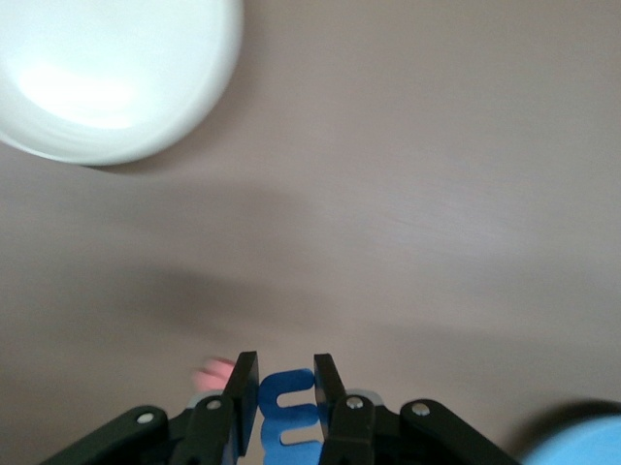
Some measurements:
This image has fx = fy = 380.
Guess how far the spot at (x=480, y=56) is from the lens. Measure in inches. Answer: ~10.8in
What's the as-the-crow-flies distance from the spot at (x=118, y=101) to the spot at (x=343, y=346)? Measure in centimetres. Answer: ~24.5cm
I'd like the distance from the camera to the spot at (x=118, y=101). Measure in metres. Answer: ~0.266m
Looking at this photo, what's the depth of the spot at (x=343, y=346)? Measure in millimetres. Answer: ~288mm
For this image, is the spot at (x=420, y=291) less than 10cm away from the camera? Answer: Nope
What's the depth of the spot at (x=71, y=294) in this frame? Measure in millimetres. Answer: ~278mm
